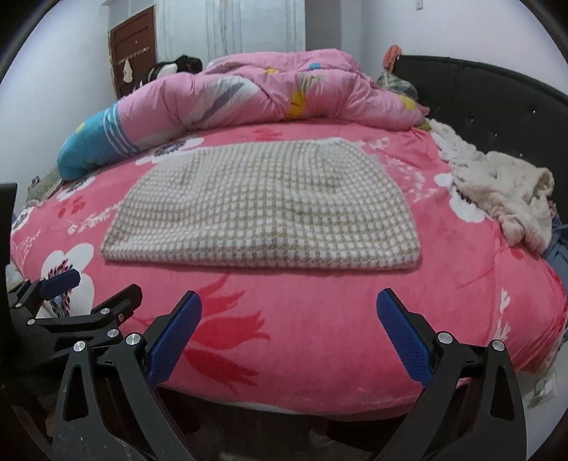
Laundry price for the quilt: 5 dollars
Give the depth of the crumpled pink quilt seen at <277, 88> relative to the camera. [centimeters] -> 64.6
Estimate depth: the beige-and-white checked garment seen at <262, 205>. [centimeters] -> 26.7
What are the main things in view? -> Bed, quilt, checked garment, cream fluffy garment, headboard, curtains, door, black gripper
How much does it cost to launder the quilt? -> 5 dollars
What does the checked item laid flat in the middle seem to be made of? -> Knitted or woven fabric
If you measured from the camera, would the point at <388, 215> or the pink flowered bed seen at <319, 319> be closer? -> pink flowered bed seen at <319, 319>
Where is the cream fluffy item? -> It is on the bed, next to the dark headboard.
